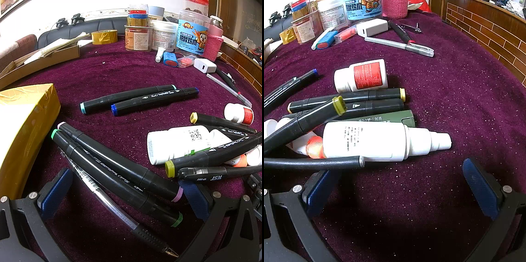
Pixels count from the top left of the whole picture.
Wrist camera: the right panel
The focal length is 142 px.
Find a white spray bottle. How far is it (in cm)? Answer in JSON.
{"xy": [382, 141], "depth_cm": 9.4}
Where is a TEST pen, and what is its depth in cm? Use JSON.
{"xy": [306, 163], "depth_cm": 8.0}
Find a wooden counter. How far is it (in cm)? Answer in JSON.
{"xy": [505, 38], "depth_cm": 52.5}
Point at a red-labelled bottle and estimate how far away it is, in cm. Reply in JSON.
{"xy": [361, 75], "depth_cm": 13.5}
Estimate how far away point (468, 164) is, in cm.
9.6
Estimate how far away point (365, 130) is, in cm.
9.7
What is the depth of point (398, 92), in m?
0.140
